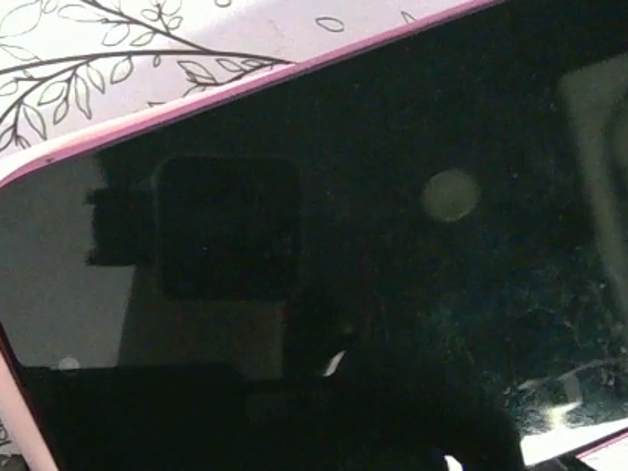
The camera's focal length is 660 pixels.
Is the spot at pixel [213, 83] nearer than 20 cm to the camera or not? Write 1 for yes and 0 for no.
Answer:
1
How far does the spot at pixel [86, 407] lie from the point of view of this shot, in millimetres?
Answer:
90
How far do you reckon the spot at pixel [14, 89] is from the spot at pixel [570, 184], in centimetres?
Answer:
8.9
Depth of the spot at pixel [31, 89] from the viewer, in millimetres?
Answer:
106
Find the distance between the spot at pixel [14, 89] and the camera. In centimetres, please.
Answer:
10.4
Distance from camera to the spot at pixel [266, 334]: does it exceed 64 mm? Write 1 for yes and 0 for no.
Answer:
1
